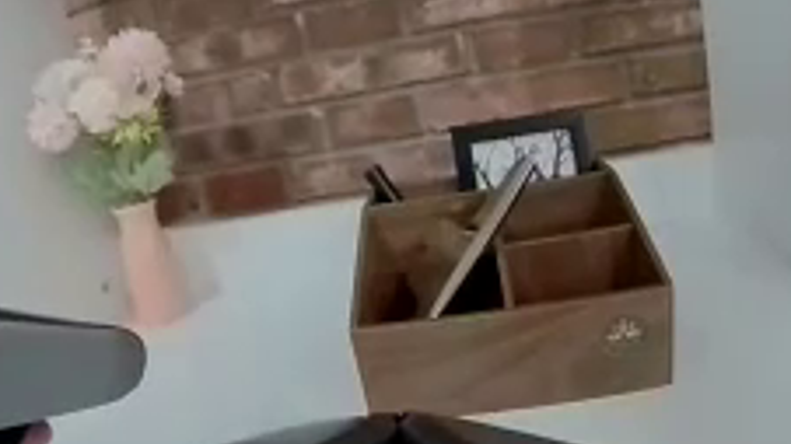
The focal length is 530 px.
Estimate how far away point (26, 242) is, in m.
0.449
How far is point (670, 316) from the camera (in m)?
0.290
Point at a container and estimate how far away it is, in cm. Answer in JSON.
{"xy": [509, 354], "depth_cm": 30.4}
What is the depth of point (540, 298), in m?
0.349
